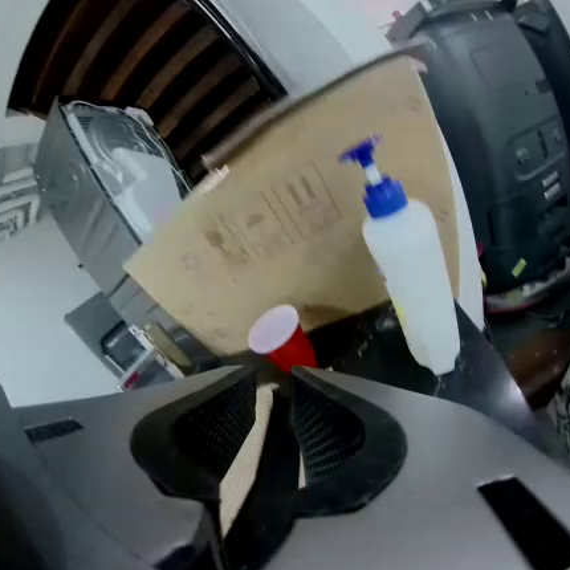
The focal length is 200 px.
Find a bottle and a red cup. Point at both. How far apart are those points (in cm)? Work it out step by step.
Bottle: at (400, 228), depth ≈ 11.8 cm
Red cup: at (276, 337), depth ≈ 22.6 cm
Gap in the image plane ≈ 13.7 cm
Depth gap = 22.6 - 11.8 = 10.8 cm
Straight-line distance = sqrt(gap in the image plane^2 + depth gap^2) = sqrt(13.7^2 + 10.8^2) = 17.4 cm
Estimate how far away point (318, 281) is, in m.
0.258
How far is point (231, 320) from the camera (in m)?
0.333
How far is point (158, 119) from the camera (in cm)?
134.2
